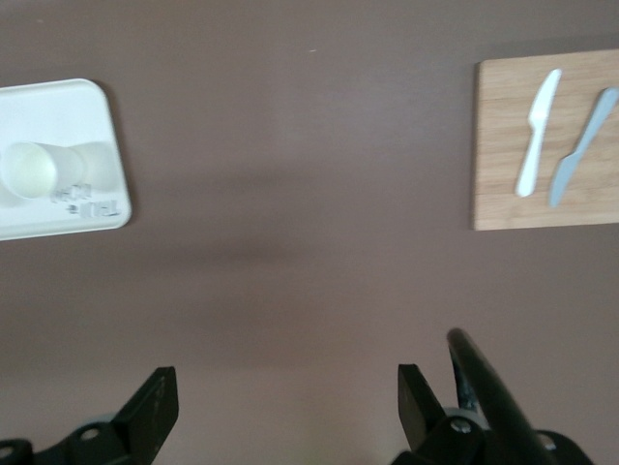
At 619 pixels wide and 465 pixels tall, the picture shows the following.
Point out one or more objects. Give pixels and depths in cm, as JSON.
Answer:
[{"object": "tray", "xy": [44, 104], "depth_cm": 54.9}]

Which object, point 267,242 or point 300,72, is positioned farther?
point 267,242

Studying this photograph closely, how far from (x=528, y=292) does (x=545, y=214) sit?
129 millimetres

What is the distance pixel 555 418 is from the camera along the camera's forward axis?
0.650 metres

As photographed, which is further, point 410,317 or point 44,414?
point 44,414

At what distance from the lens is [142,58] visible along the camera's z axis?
0.529 meters

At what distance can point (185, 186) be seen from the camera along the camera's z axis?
22.56 inches

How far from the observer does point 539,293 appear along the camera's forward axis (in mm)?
593

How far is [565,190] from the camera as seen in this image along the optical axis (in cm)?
53.9

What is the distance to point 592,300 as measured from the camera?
593 mm

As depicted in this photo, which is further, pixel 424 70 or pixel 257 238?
pixel 257 238

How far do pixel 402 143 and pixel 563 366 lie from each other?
46.5 centimetres

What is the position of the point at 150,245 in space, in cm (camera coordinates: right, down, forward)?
(-25.9, 1.8, 59.9)

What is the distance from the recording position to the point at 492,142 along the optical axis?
1.729ft

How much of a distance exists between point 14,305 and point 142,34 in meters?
0.498

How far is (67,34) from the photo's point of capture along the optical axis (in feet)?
1.722

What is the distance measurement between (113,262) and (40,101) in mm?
261

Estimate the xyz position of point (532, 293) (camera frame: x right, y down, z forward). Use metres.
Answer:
(0.353, 0.094, 0.594)
